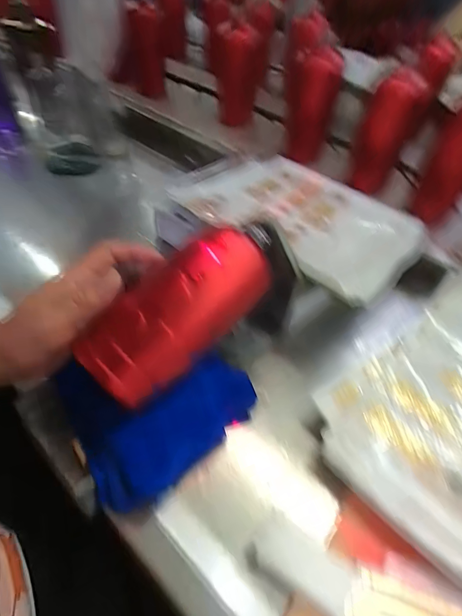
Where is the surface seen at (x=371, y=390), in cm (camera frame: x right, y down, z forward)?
(13.4, 7.9, 32.8)

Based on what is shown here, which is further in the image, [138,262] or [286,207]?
[286,207]

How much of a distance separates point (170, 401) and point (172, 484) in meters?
0.067

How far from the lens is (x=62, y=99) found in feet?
2.141

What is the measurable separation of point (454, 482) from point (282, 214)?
35.1 cm

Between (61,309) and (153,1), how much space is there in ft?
2.552

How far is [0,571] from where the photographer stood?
0.221 m

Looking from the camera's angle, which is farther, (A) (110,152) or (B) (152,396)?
(A) (110,152)

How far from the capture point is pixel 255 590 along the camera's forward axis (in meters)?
0.241

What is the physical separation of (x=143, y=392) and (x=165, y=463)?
6.5cm

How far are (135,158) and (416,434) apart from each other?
2.098 ft

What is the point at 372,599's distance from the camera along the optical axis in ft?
0.768

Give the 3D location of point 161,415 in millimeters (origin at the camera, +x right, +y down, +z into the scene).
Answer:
(-54, 85, 271)

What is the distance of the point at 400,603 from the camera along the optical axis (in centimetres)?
23.5

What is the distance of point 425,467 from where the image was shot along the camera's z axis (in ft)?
0.945

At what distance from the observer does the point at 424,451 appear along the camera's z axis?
29.8 cm

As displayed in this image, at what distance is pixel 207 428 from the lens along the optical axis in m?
0.300

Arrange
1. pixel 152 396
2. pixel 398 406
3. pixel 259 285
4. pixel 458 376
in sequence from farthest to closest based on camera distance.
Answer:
1. pixel 458 376
2. pixel 398 406
3. pixel 259 285
4. pixel 152 396

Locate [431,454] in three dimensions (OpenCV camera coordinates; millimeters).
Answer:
(173, 127, 297)

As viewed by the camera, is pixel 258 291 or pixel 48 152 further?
pixel 48 152

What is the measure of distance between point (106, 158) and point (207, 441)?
0.577 m

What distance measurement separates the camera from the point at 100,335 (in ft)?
0.805

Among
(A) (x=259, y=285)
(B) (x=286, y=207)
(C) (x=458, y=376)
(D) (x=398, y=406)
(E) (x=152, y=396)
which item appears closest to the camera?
(E) (x=152, y=396)
